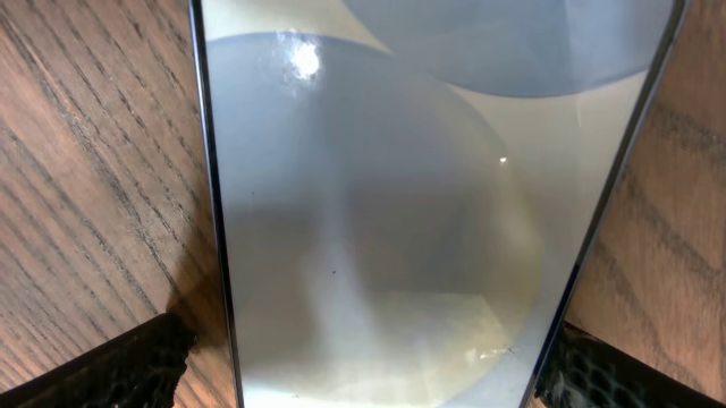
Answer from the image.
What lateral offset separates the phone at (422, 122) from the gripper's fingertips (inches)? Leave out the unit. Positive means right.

0.5

